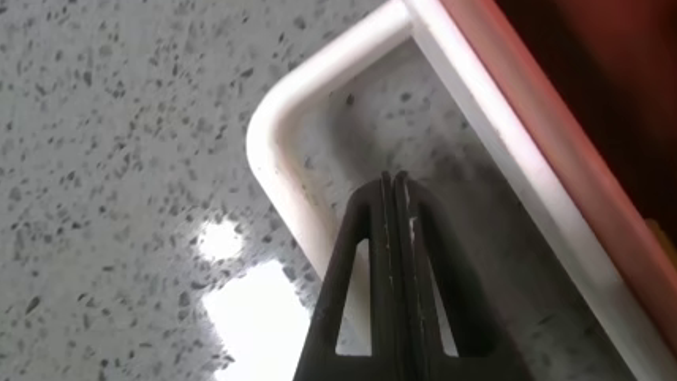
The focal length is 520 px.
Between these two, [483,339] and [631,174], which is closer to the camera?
[483,339]

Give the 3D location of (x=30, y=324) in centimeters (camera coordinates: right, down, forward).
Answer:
(-10.8, 4.7, 17.9)

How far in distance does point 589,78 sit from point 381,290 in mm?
71

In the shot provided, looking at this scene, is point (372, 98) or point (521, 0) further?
point (372, 98)

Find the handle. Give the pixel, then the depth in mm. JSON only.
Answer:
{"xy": [282, 116], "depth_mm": 103}

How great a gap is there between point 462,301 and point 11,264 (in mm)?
172

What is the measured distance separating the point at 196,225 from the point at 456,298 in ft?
0.381

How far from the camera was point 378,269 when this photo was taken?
0.072 metres

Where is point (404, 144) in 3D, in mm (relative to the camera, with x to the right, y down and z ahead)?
(20, -14, 157)

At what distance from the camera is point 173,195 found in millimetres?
169

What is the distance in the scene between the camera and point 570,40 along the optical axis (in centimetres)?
10.8

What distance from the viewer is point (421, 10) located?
0.092 m

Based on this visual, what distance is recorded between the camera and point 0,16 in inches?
6.99

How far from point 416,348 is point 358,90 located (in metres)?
0.109

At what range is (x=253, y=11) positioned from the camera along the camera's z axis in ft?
0.535

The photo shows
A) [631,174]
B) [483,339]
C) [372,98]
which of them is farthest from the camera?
[372,98]

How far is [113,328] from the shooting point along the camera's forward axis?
174 millimetres

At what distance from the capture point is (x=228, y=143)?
0.166 meters
